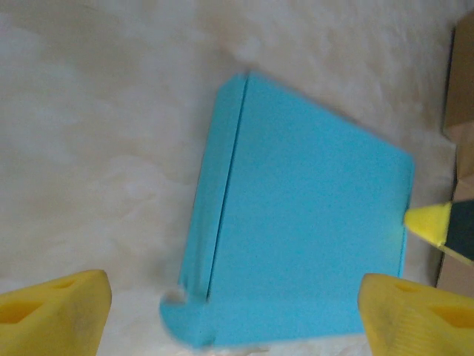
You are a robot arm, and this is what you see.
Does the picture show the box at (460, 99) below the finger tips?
no

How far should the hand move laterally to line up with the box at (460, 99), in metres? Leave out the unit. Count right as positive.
0.266

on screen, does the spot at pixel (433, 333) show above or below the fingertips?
below

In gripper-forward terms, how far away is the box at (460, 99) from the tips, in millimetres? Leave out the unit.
280

